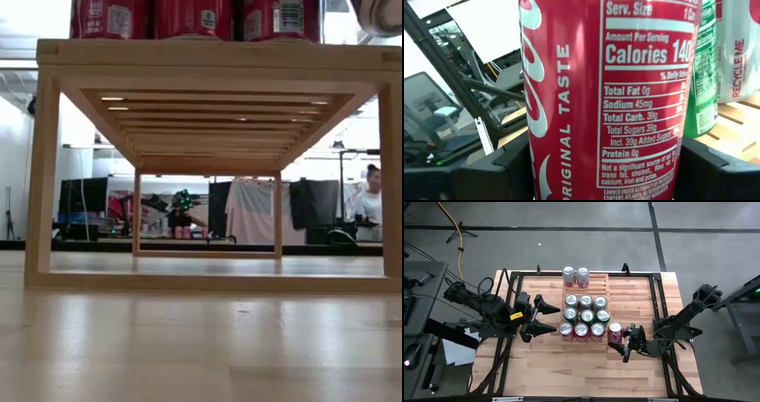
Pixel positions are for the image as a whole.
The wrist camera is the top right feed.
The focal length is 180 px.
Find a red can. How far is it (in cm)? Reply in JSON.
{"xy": [598, 95], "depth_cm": 5.4}
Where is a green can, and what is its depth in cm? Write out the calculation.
Location: (701, 66)
Edge pixels: (698, 136), (715, 12)
Size in the image = sqrt((715 - 698)^2 + (136 - 12)^2) = 125 px
Actual size ≈ 10.2 cm
Distance from the camera = focal length * actual size / size in the image = 180 * 10.2 / 125 = 14.7 cm
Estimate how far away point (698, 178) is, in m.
0.067
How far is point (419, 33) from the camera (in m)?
0.460
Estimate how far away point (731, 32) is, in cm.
14.8
